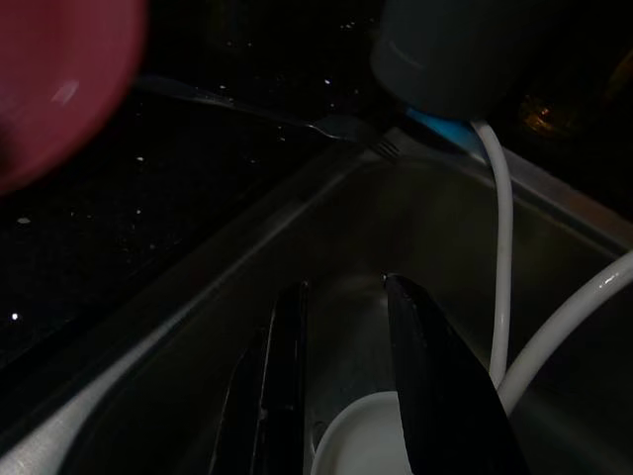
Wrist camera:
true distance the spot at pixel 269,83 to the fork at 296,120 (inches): 1.4
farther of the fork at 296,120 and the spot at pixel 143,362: fork at 296,120
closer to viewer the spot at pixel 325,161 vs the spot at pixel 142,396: spot at pixel 142,396
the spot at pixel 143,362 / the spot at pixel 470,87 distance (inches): 9.3
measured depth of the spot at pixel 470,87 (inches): 9.8
